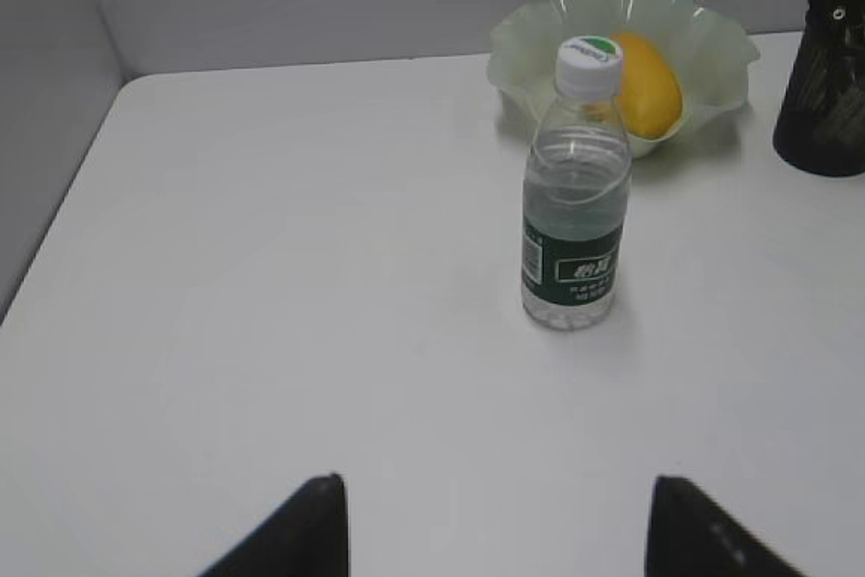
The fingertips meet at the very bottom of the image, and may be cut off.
For the fingertips to meet the bottle, what sideways, vertical and forward/back shift is required? (in cm) Reply in plain English.
4.7 centimetres to the right, 2.4 centimetres up and 28.3 centimetres forward in the gripper frame.
